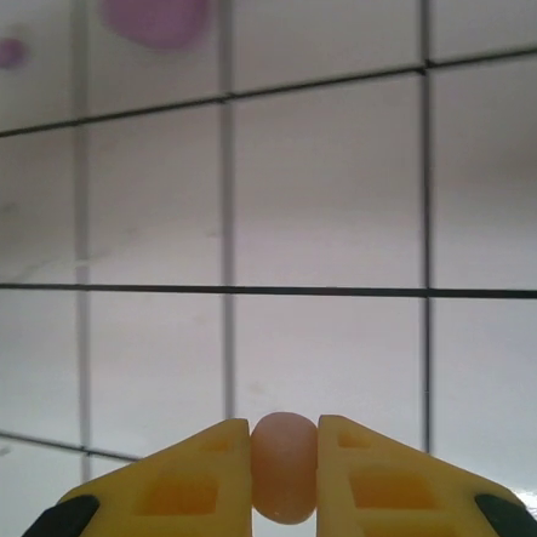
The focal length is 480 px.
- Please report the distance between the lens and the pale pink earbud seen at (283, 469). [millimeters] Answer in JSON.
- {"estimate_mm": 82}
